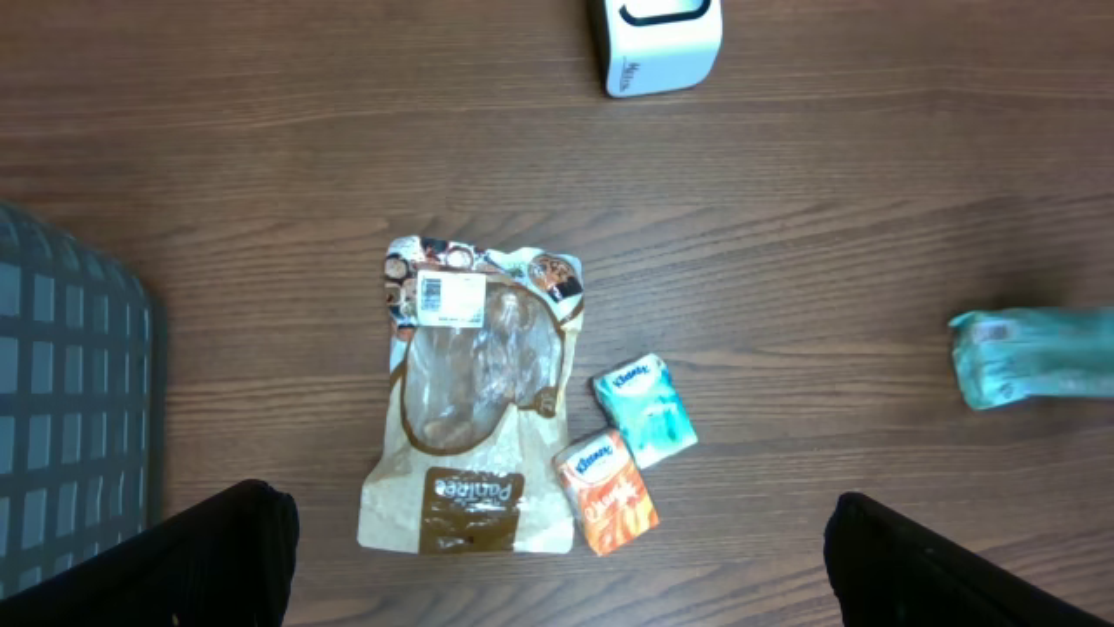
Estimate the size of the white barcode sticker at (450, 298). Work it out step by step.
Real size ≈ 4.7 cm
Opposite edges: (418, 297), (484, 301)
Size in pixels = sqrt((484 - 418)^2 + (301 - 297)^2) = 66 px
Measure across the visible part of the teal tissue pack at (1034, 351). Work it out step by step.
Real size ≈ 6.9 cm
Opposite edges: (1031, 309), (1038, 396)
Size in pixels = sqrt((1038 - 1031)^2 + (396 - 309)^2) = 87 px
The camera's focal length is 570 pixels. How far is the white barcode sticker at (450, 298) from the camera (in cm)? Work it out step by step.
Distance from the camera = focal length * real size / size in pixels = 570 * 4.7 / 66 = 40.6 cm
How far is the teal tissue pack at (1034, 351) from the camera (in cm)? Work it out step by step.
Distance from the camera = focal length * real size / size in pixels = 570 * 6.9 / 87 = 45.2 cm
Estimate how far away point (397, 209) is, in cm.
44.9
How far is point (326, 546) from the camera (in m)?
0.411
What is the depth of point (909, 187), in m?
0.486
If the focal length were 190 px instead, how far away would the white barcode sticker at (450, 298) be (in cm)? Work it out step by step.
Distance from the camera = focal length * real size / size in pixels = 190 * 4.7 / 66 = 13.5 cm
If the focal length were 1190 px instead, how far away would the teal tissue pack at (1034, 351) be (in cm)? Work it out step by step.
Distance from the camera = focal length * real size / size in pixels = 1190 * 6.9 / 87 = 94.4 cm
